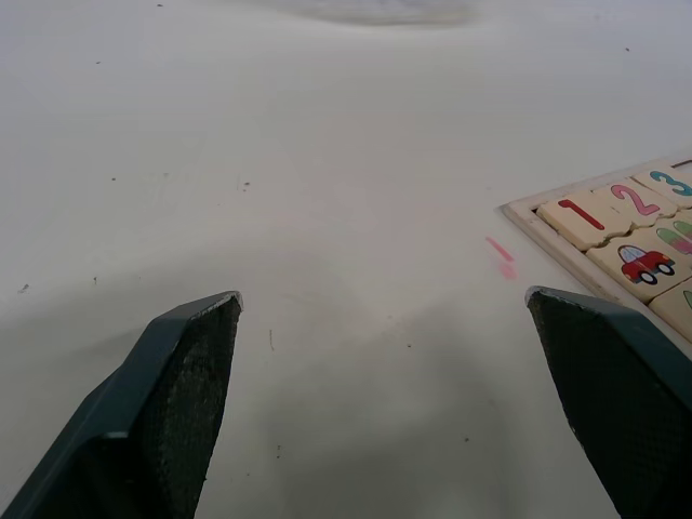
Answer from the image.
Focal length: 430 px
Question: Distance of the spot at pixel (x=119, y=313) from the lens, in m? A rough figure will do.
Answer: 0.12 m.

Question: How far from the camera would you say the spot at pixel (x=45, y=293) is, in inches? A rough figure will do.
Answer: 5 in.

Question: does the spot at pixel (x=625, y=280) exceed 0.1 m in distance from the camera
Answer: Yes.

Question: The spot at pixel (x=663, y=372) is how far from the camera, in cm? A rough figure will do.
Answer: 6 cm.

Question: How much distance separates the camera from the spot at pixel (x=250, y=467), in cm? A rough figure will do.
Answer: 10 cm.

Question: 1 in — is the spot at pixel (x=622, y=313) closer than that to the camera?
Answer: No.

